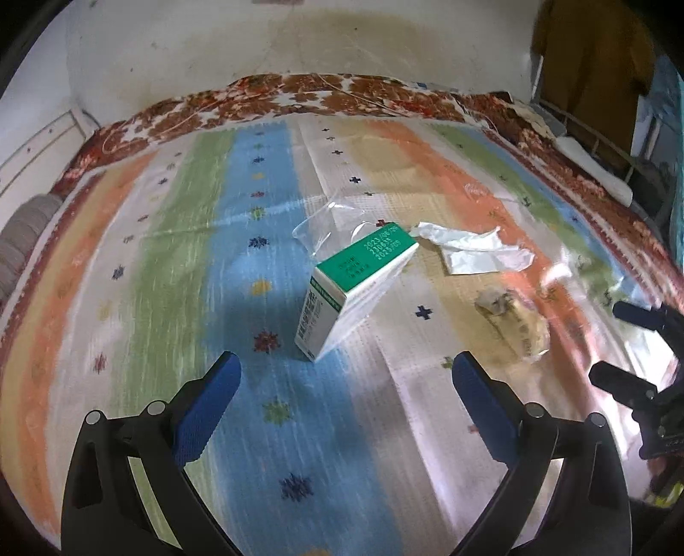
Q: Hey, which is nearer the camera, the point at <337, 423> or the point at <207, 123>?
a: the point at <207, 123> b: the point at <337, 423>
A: b
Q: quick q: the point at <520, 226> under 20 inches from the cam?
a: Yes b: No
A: a
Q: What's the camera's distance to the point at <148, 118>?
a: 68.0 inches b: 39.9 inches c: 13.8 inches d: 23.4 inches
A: d
